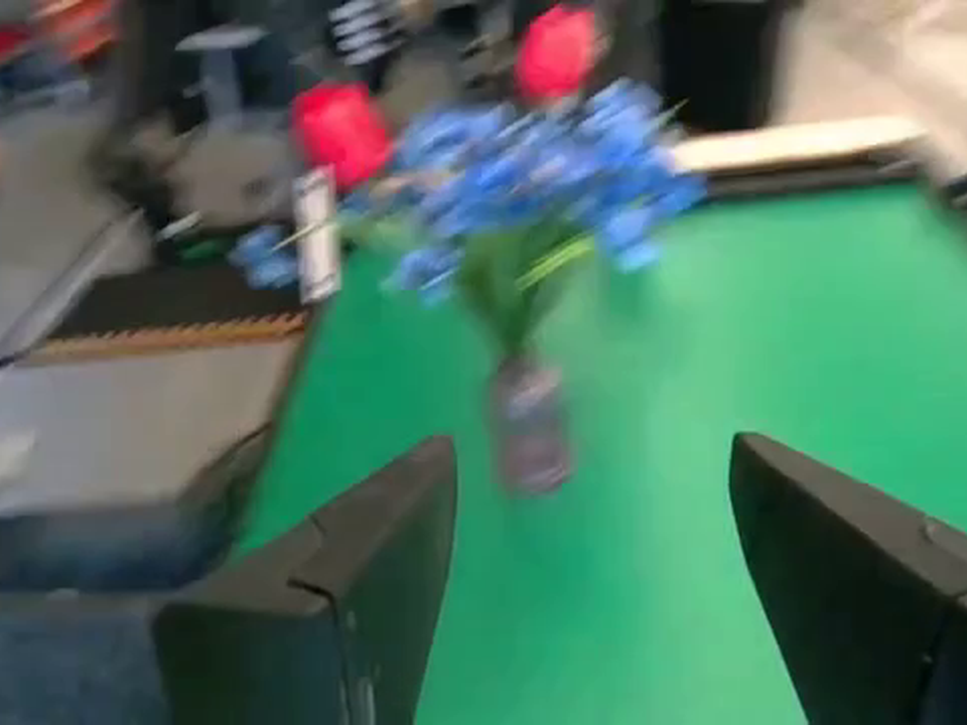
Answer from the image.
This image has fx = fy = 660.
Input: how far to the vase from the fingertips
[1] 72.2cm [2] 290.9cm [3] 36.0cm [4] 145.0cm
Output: 3
